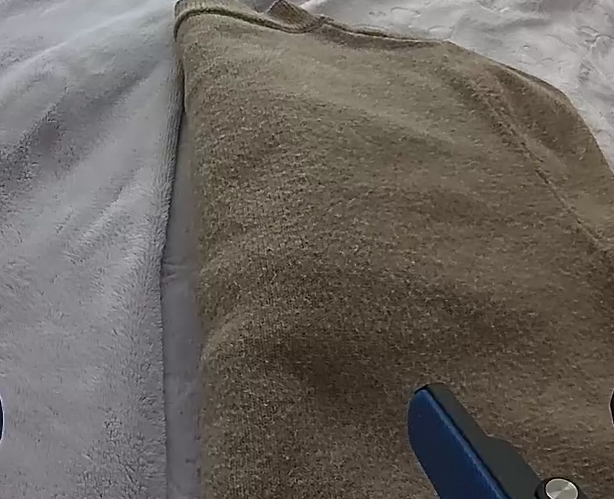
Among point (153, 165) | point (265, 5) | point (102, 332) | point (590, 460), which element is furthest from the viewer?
point (265, 5)

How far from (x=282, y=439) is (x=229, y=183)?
9.4 centimetres

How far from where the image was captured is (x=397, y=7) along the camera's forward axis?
0.339 m

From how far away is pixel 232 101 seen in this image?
0.196 meters

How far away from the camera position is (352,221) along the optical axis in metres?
0.167

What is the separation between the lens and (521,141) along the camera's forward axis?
220mm

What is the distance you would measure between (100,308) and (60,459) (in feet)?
0.195

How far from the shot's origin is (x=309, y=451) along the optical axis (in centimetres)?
12.9

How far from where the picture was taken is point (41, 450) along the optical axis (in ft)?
0.444

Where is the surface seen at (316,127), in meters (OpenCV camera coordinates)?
(0.005, -0.047, 0.188)

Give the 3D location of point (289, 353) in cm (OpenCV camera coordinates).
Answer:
(-0.4, 3.0, 14.1)

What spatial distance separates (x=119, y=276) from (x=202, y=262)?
0.038 meters

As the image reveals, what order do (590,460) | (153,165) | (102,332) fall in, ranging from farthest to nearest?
(153,165) > (102,332) > (590,460)

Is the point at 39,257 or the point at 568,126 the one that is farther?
the point at 568,126

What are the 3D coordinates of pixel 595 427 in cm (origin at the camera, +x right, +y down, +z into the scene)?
(10.6, 6.1, 14.3)

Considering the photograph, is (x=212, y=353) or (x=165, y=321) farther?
(x=165, y=321)

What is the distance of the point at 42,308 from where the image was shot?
6.52 inches

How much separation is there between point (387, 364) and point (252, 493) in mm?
55

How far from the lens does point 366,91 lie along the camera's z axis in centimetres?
21.8

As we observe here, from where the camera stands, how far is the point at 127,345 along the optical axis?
0.164 metres

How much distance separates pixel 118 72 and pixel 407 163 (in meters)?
0.164

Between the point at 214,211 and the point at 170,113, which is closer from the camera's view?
the point at 214,211

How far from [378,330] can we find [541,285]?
0.242 ft
